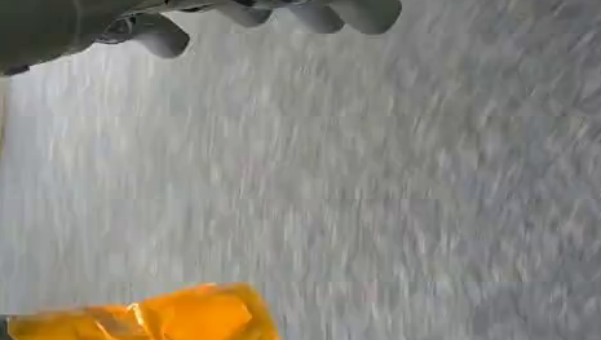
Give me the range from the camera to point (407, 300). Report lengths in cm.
Looks like 69.0 cm.
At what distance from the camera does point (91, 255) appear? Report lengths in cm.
It's about 110.3 cm away.
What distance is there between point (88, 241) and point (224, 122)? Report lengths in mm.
Looks like 426 mm.
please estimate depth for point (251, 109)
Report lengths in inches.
35.4 in.
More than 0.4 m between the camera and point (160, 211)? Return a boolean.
True
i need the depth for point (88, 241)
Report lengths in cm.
About 111.5 cm.
